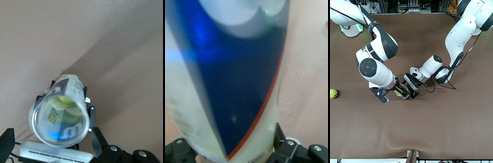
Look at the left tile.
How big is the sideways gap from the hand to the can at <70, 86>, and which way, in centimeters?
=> 2.3 cm to the right.
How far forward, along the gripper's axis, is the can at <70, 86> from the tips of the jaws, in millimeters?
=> 35 mm.
